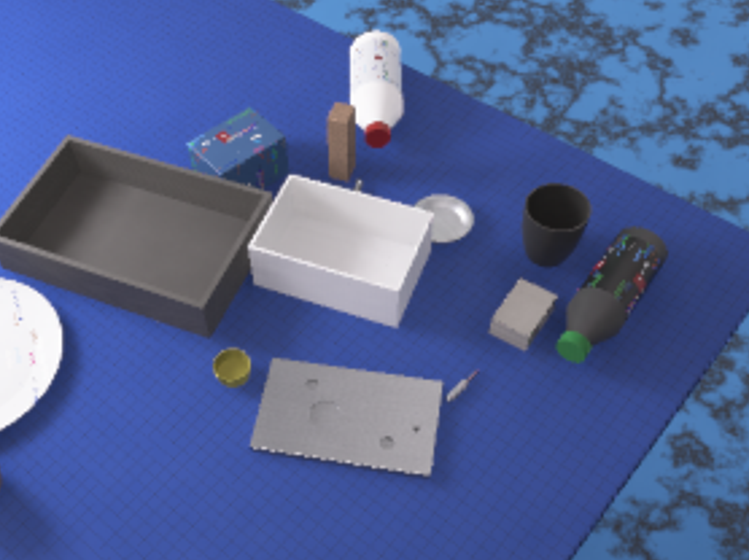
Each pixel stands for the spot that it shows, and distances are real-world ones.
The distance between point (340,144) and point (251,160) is 10.1 cm.
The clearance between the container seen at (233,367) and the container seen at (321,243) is 9.3 cm.
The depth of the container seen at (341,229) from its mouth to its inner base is 6.0 cm.
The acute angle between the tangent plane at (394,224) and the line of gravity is 0°.
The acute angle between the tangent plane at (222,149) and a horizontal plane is 1°.
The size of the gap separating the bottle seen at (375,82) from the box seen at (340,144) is 1.5 cm.
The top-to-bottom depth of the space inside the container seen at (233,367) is 1.4 cm.
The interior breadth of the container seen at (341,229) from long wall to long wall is 10.3 cm.
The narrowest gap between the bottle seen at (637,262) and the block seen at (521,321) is 1.4 cm.
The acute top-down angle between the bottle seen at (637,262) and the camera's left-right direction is 56°.
